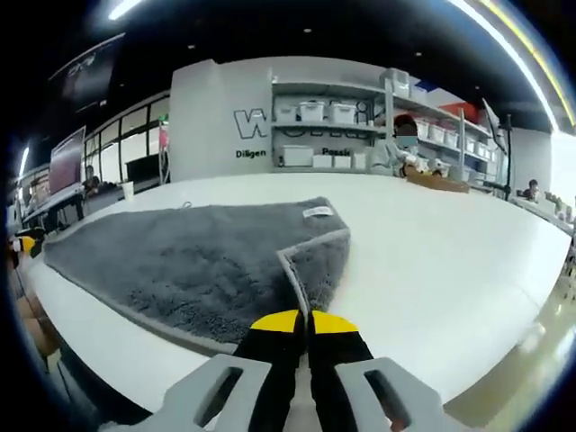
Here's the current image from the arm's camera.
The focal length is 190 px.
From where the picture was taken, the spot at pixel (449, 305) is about 0.12 metres away.
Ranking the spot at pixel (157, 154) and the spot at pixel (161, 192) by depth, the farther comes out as the spot at pixel (157, 154).
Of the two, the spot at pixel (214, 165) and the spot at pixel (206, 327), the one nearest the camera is the spot at pixel (206, 327).
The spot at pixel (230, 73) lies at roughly 2.13 metres from the camera.
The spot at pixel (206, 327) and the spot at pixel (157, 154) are 4.01 metres apart.
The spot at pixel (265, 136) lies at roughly 2.57 metres from the camera.
